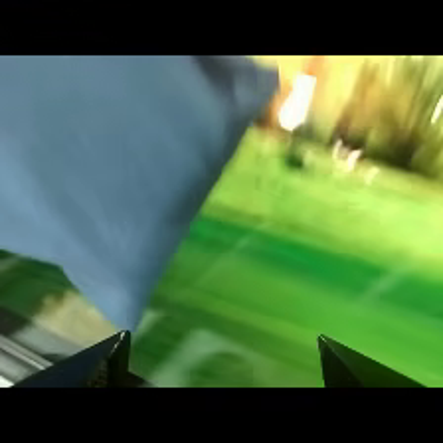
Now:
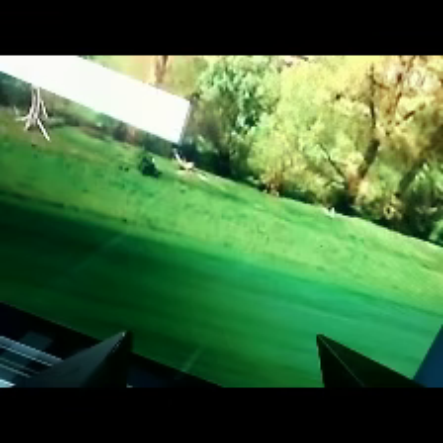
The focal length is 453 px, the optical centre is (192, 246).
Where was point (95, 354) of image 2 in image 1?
on the gripper
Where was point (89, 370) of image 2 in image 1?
on the gripper
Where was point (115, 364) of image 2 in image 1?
on the gripper
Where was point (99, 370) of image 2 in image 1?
on the gripper
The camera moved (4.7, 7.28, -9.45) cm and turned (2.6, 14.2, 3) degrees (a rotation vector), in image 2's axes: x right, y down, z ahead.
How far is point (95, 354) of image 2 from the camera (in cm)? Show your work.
In image 1: it moves with the camera, so can't triangulate
Depth by eye ~ 16.4 cm
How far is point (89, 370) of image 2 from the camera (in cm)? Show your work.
In image 1: it moves with the camera, so can't triangulate
Depth by eye ~ 15.0 cm
